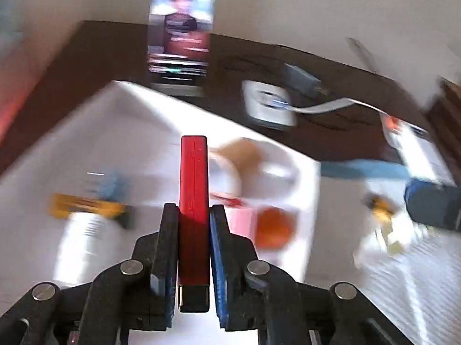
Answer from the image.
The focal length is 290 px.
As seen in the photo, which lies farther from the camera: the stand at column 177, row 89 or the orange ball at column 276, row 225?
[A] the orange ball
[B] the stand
[B] the stand
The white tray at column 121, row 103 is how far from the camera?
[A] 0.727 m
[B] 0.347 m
[B] 0.347 m
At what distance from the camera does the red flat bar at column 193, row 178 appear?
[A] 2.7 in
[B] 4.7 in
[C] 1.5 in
[B] 4.7 in
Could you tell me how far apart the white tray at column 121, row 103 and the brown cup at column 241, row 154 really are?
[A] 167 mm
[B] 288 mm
[A] 167 mm
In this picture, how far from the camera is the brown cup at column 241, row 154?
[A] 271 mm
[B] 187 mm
[A] 271 mm
